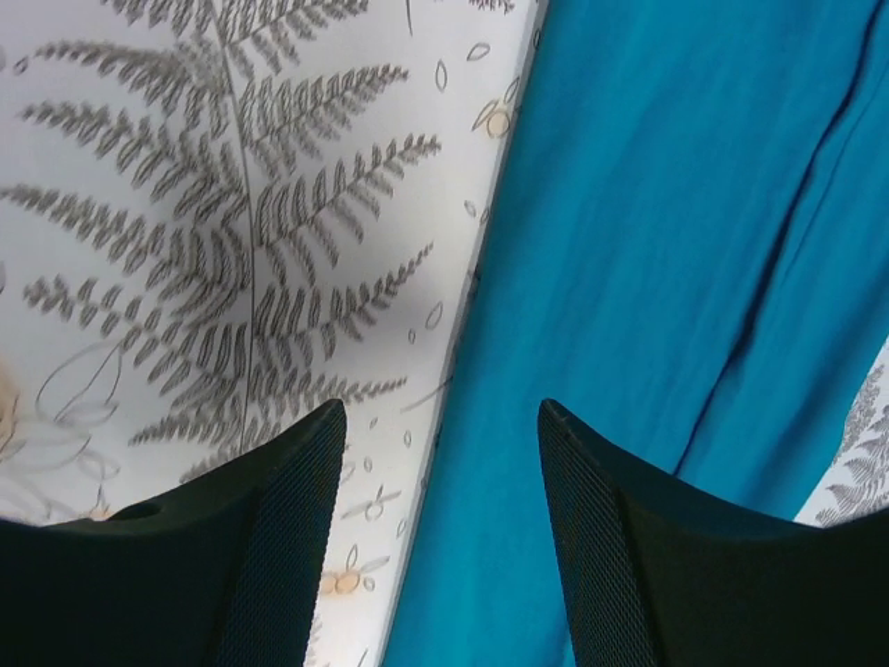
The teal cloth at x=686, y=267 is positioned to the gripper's right.
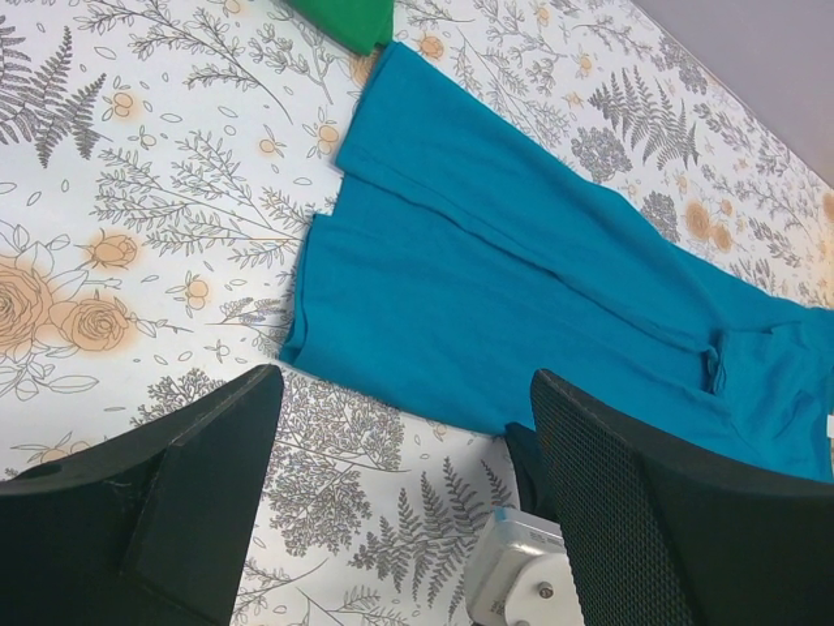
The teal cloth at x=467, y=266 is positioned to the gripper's right.
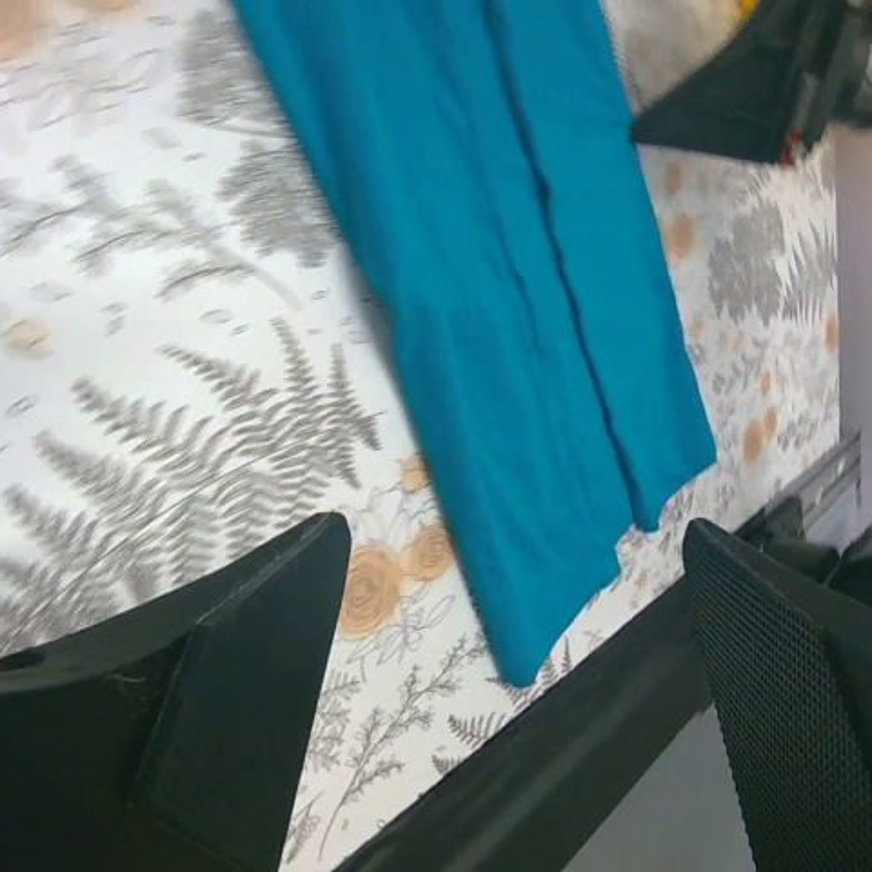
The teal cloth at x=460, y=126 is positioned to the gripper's left.
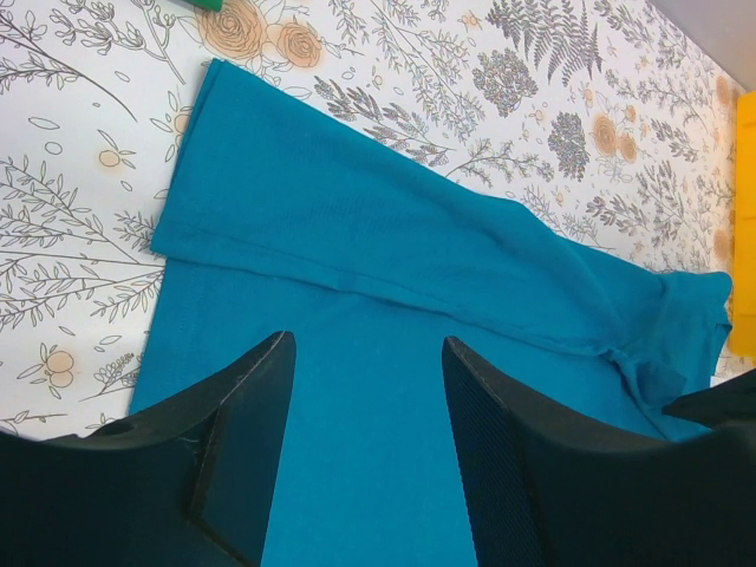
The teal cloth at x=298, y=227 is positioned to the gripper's left.
